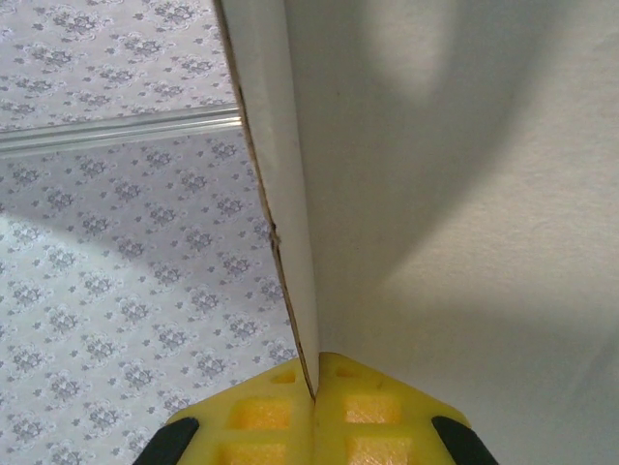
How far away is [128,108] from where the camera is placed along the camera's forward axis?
705 mm

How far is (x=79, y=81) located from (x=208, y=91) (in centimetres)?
20.6

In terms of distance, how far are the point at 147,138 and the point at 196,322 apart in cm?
37.9

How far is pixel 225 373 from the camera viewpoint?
26.57 inches

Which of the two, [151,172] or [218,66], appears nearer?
[218,66]

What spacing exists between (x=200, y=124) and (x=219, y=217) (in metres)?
0.192

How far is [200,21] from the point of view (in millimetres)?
526

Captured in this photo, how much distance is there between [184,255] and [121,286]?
12.8cm

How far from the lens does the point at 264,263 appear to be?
71.5 cm

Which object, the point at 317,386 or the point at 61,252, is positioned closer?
the point at 317,386

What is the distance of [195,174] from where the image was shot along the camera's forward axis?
0.747 metres

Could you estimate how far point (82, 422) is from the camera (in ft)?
2.133

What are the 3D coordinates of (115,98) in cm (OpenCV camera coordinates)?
(-34.7, -23.9, 66.7)

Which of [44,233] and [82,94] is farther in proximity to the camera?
[44,233]

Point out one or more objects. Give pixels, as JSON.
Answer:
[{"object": "box", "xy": [464, 194]}]

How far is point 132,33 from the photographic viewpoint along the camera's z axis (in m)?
0.528

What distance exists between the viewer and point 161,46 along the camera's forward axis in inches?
22.11

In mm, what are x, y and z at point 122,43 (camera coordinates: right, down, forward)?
(-273, -275, 542)
